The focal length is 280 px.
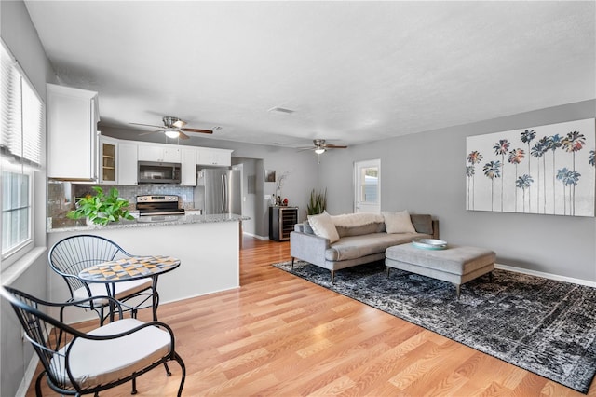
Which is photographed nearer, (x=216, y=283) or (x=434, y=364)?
(x=434, y=364)

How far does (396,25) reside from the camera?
2.07 m

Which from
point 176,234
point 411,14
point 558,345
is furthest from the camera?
point 176,234

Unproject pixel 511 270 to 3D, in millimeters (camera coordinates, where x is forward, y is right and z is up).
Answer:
(4441, 3332, -1125)

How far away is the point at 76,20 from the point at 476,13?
2.76m

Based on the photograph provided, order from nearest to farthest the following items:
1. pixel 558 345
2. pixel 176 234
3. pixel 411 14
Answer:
pixel 411 14 < pixel 558 345 < pixel 176 234

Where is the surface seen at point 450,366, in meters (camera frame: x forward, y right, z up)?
(2.05, 1.09, -1.21)

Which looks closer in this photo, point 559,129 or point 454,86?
point 454,86

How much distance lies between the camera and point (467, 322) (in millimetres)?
2689

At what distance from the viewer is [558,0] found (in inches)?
71.5

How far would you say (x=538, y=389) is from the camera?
1.81m

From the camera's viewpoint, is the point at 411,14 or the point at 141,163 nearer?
the point at 411,14

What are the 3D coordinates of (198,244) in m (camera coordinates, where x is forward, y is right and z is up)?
(3.35, -1.17, -0.54)

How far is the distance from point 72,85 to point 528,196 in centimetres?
615

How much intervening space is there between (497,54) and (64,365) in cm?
360

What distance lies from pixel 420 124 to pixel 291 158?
3.50 meters

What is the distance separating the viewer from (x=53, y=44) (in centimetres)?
232

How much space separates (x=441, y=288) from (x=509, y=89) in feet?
8.25

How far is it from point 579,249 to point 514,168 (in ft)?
4.42

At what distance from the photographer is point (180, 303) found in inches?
124

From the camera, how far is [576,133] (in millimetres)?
3773

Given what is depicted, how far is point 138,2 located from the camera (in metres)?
1.81

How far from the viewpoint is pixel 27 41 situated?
191 centimetres
